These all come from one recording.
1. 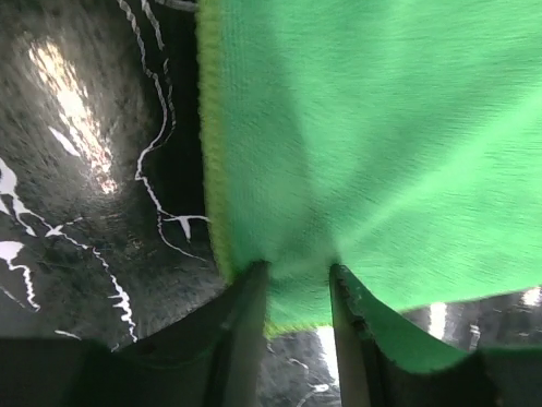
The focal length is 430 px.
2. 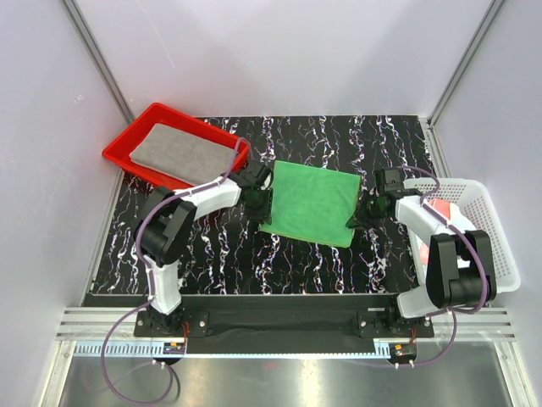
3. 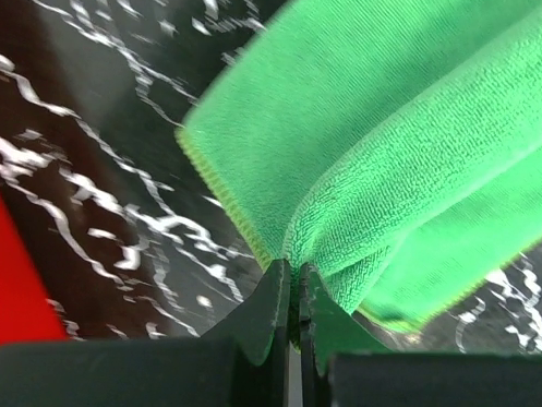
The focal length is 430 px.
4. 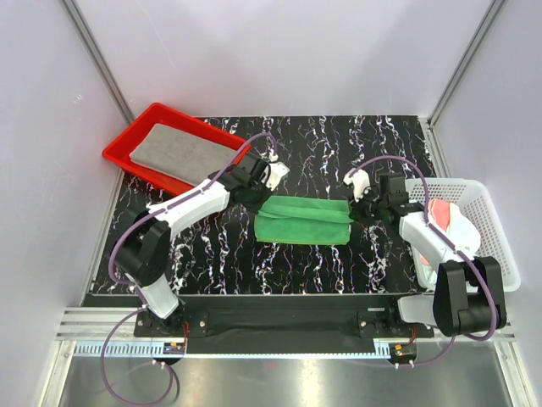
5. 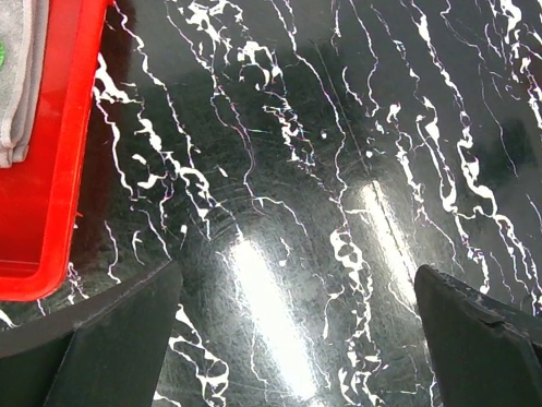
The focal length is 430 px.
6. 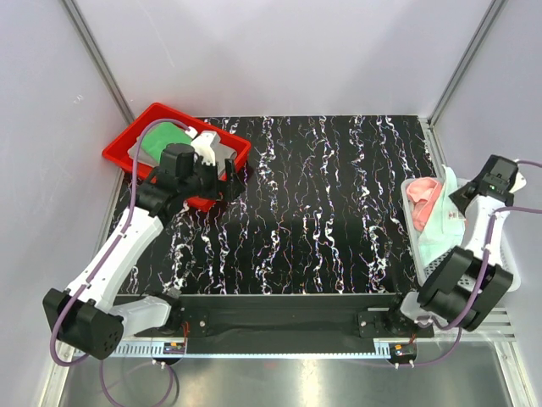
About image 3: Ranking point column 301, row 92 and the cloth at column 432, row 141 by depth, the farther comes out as point column 301, row 92.
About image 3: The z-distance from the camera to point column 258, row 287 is 114 mm.
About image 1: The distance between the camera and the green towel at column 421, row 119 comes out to 129 mm.
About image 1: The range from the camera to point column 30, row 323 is 145 mm.
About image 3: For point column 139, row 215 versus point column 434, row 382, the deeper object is point column 139, row 215.
